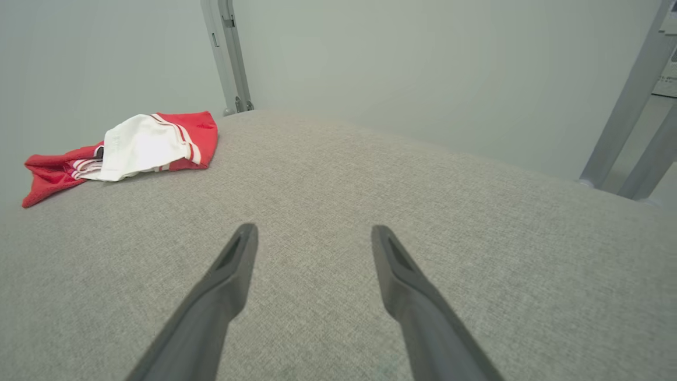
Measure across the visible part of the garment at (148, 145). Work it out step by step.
Real span ≈ 24.1 cm
Opposite edges: (32, 172), (216, 131)
Span in the image = sqrt((216 - 32)^2 + (172 - 131)^2) = 189 px
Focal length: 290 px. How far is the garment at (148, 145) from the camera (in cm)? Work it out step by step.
Distance = focal length * real span / span in the image = 290 * 24.1 / 189 = 37.0 cm
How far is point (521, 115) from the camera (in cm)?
49.9
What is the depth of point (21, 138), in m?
0.645
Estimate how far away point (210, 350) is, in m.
0.068
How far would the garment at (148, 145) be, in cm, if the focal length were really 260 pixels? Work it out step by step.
Distance = focal length * real span / span in the image = 260 * 24.1 / 189 = 33.2 cm
